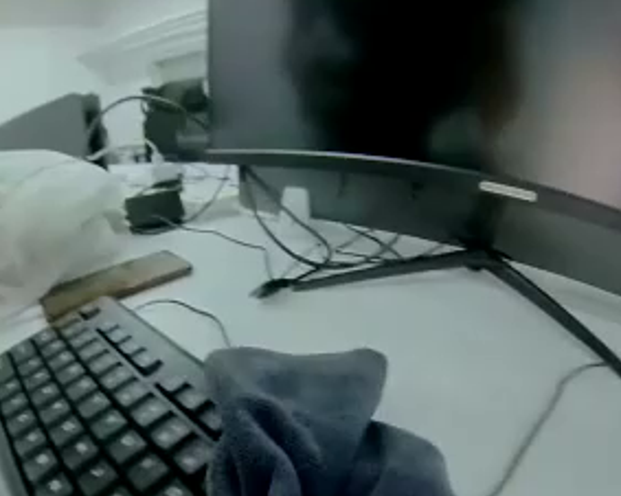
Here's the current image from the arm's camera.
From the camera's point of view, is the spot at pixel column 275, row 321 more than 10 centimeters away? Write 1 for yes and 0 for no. 1
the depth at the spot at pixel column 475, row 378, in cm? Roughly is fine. 20 centimeters
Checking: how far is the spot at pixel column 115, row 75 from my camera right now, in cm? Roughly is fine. 393 centimeters
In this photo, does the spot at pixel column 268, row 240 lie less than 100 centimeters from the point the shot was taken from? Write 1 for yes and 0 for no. 1
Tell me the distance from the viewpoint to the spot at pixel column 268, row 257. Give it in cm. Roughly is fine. 38 centimeters
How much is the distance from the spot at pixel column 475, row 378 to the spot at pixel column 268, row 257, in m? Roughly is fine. 0.25 meters
